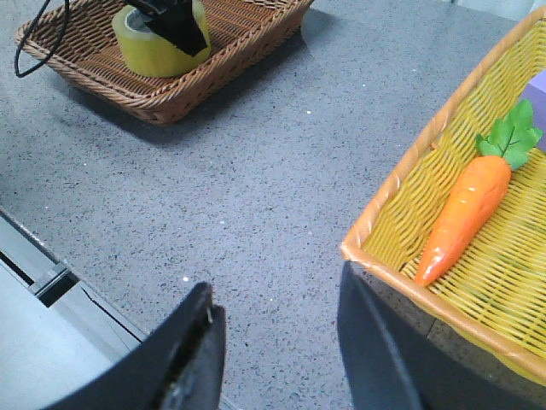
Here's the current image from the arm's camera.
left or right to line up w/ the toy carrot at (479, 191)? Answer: Right.
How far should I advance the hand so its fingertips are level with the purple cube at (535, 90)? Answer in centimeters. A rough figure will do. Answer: About 29 cm.
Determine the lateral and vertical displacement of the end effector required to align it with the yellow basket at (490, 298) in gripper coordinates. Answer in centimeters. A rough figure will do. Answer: Right: 16 cm; down: 11 cm.
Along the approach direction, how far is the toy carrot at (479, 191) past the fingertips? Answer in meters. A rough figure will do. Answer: About 0.23 m.
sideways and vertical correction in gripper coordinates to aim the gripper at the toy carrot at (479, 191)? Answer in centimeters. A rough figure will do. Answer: Right: 16 cm; down: 5 cm.
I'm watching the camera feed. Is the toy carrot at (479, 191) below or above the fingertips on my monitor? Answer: Above.
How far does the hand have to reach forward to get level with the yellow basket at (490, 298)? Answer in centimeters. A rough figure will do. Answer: About 17 cm.
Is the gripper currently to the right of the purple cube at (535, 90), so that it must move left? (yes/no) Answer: No.
